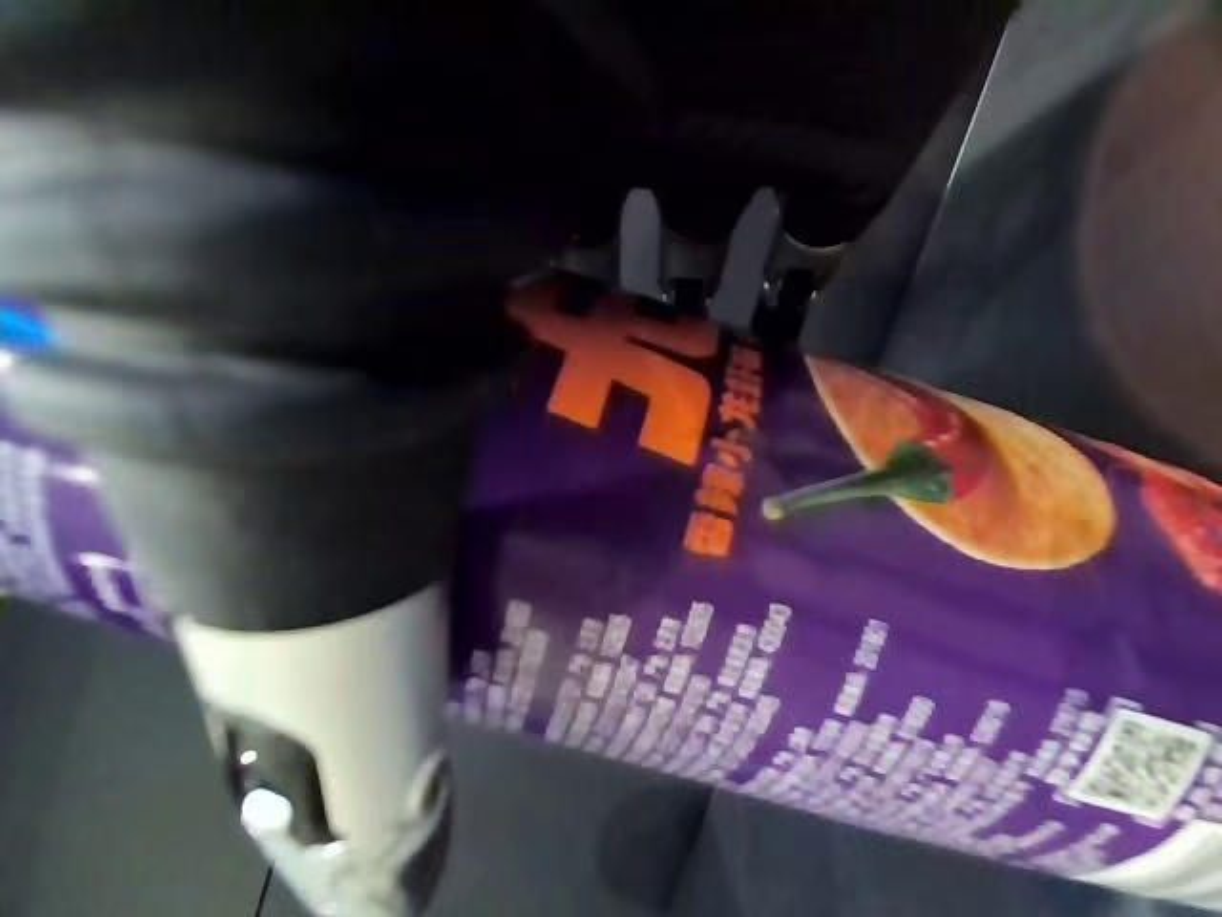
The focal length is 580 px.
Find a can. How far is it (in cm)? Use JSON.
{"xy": [846, 593], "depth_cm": 7.6}
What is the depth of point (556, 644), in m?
0.075
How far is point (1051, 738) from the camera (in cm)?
7.7
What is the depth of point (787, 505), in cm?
7.8
